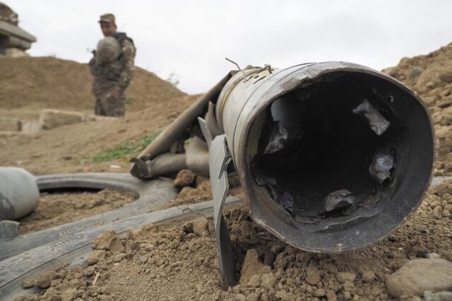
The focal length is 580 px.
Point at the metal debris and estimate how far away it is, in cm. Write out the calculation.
Position in the image: (372, 117)
Endpoints: (359, 104), (385, 130)
Size in the image = √((385 - 359)² + (130 - 104)²) = 37 px
Actual size ≈ 5.6 cm
Depth = focal length · actual size / size in the image = 580 · 5.6 / 37 = 87.8 cm
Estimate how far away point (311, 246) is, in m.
0.86
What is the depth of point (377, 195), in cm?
91.0
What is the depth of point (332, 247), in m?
0.87
